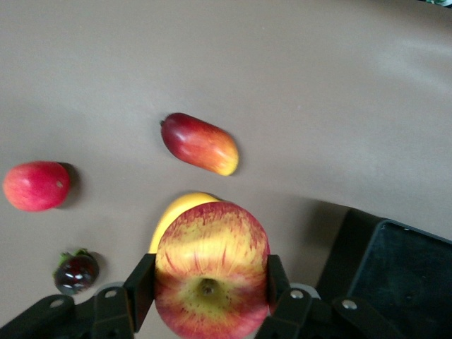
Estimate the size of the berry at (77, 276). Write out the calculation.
Real size ≈ 5.9 cm
Edge pixels: (71, 253), (81, 291)
Size in the image = √((81 - 71)² + (291 - 253)²) = 39 px
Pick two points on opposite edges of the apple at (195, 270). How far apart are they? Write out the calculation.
Real size ≈ 5.6 cm
Edge pixels: (155, 270), (266, 270)
Size in the image = 266 - 155 = 111 px
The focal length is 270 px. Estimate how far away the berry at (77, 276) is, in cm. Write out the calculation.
Distance from the camera = focal length · real size / size in the image = 270 · 5.9 / 39 = 40.8 cm
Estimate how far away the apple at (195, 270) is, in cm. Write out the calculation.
Distance from the camera = focal length · real size / size in the image = 270 · 5.6 / 111 = 13.6 cm
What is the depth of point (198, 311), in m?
0.136
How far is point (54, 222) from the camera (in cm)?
44.2
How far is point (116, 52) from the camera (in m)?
0.411
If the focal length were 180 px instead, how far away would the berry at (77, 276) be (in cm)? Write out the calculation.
Distance from the camera = focal length · real size / size in the image = 180 · 5.9 / 39 = 27.2 cm
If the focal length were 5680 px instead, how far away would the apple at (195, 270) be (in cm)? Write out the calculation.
Distance from the camera = focal length · real size / size in the image = 5680 · 5.6 / 111 = 286.6 cm
